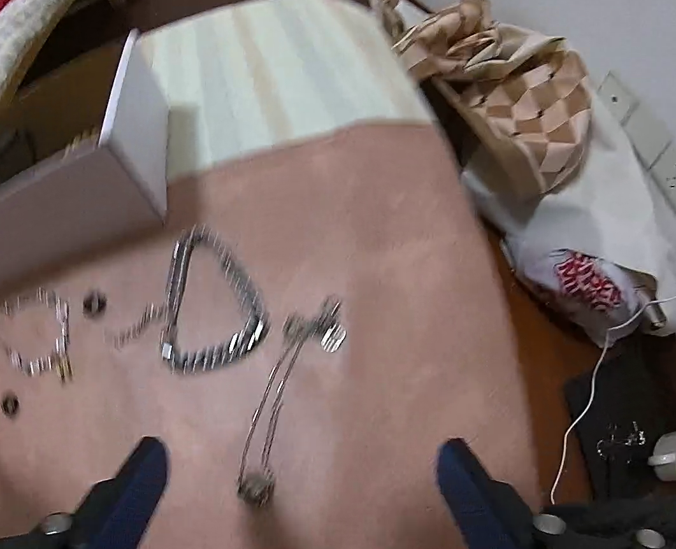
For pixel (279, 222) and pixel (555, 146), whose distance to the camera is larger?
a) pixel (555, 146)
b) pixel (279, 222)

a) pixel (555, 146)

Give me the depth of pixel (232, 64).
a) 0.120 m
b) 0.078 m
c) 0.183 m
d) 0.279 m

d) 0.279 m

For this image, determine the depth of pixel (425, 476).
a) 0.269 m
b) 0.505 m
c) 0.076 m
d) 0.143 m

d) 0.143 m

